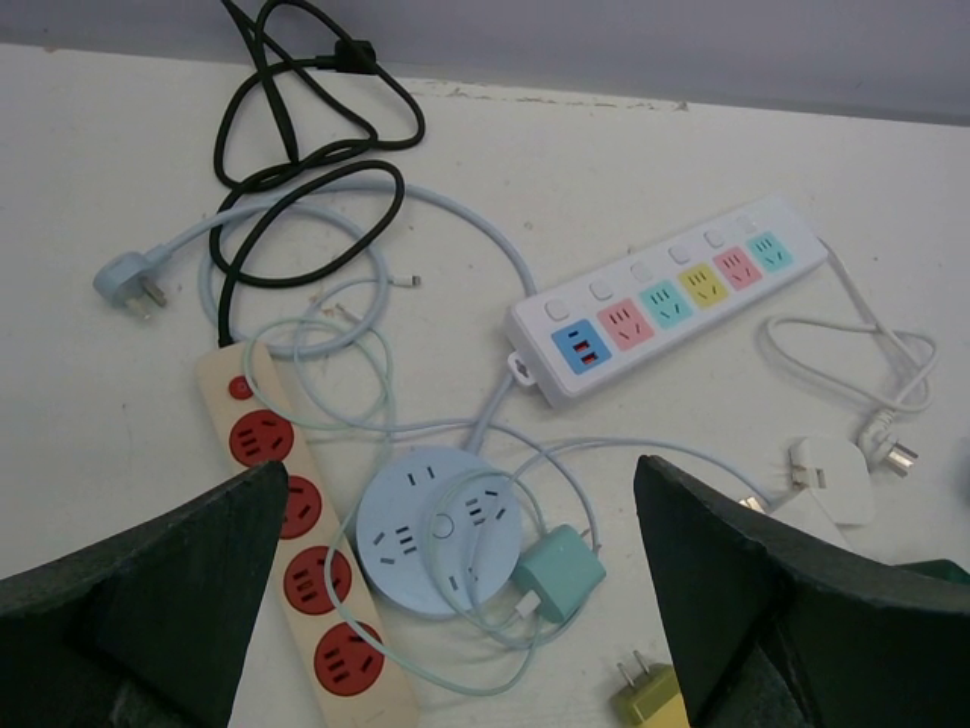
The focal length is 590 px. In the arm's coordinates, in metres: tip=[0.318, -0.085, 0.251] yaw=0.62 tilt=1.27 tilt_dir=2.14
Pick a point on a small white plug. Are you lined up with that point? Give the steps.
Small white plug: pixel (829, 469)
Spot straight below the gripper: (411, 562)
Gap right in the picture ≈ 0.312 m
Gap up in the picture ≈ 0.074 m
Picture right, in the arm's axes = (cos(yaw), sin(yaw)) = (cos(0.62), sin(0.62)) = (0.814, 0.581)
Picture up, in the arm's axes = (-sin(yaw), cos(yaw)) = (-0.581, 0.814)
Move = gap right × picture right + gap up × picture up = 0.312 × (0.814, 0.581) + 0.074 × (-0.581, 0.814) = (0.211, 0.242) m
New position = tip + move = (0.318, -0.085) + (0.211, 0.242) = (0.529, 0.157) m
Distance to move = √(0.211² + 0.242²) = 0.321 m
Lined up (within 0.02 m)? 0.321 ≥ 0.02, so no
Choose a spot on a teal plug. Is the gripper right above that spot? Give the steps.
Teal plug: pixel (561, 567)
Spot straight below the gripper: (411, 562)
Gap right in the picture ≈ 0.090 m
Gap up in the picture ≈ -0.001 m
Picture right, in the arm's axes = (cos(yaw), sin(yaw)) = (cos(0.62), sin(0.62)) = (0.814, 0.581)
Picture up, in the arm's axes = (-sin(yaw), cos(yaw)) = (-0.581, 0.814)
Move = gap right × picture right + gap up × picture up = 0.090 × (0.814, 0.581) + (-0.001) × (-0.581, 0.814) = (0.074, 0.051) m
New position = tip + move = (0.318, -0.085) + (0.074, 0.051) = (0.392, -0.034) m
Distance to move = √(0.074² + 0.051²) = 0.090 m
Lined up (within 0.02 m)? 0.090 ≥ 0.02, so no
